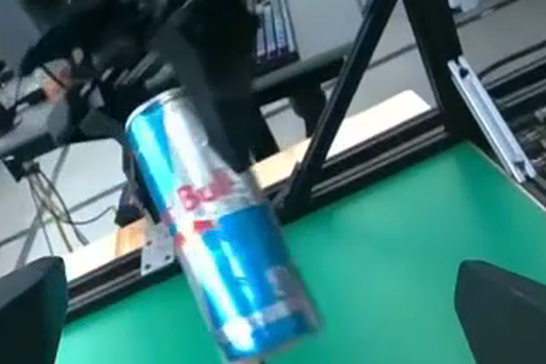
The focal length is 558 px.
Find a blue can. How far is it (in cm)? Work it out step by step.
Location: (225, 230)
Endpoints: (157, 97), (279, 349)
Size in the image = √((279 − 157)² + (349 − 97)²) = 280 px
Actual size ≈ 13.3 cm
Depth = focal length × actual size / size in the image = 558 × 13.3 / 280 = 26.5 cm
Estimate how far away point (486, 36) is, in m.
2.617
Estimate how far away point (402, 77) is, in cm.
255.5
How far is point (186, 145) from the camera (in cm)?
27.0
